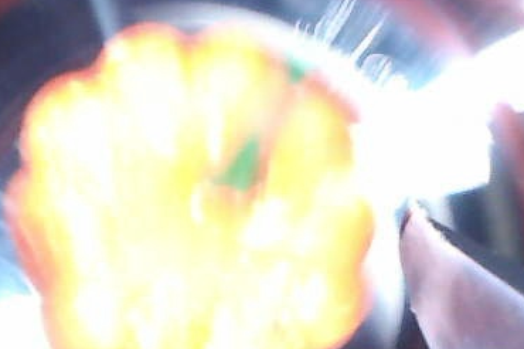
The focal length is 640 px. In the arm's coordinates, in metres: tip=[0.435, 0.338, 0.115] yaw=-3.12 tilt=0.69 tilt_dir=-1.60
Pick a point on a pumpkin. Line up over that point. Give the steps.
Pumpkin: pixel (190, 239)
Where the gripper would land: (179, 225)
Gap right in the image ≈ 0.001 m
Gap up in the image ≈ -0.005 m
Image right, in the arm's axes = (cos(yaw), sin(yaw)) = (cos(-3.12), sin(-3.12)) = (-1.000, -0.022)
Image up, in the arm's axes = (-sin(yaw), cos(yaw)) = (0.022, -1.000)
Move = gap right * image right + gap up * image up = 0.001 * (-1.000, -0.022) + (-0.005) * (0.022, -1.000) = (-0.001, 0.005) m
Goal = tip + move = (0.435, 0.338) + (-0.001, 0.005) = (0.434, 0.343) m
Length of the move = sqrt((-0.001)^2 + 0.005^2) = 0.005 m
Lined up to begin with (within 0.02 m)? 0.005 < 0.02, so yes
